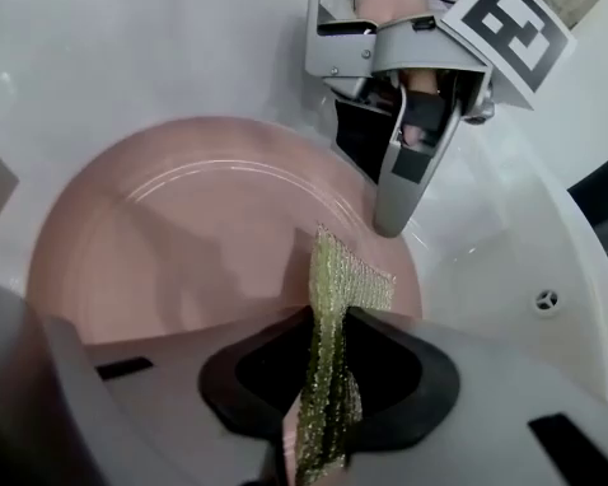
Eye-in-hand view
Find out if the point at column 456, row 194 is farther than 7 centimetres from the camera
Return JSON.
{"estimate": true}

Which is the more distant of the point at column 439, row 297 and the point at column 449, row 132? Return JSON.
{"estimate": "point at column 439, row 297"}

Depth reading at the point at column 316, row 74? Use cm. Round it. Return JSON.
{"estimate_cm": 10}

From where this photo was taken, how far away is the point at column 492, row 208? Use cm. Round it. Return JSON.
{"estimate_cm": 14}

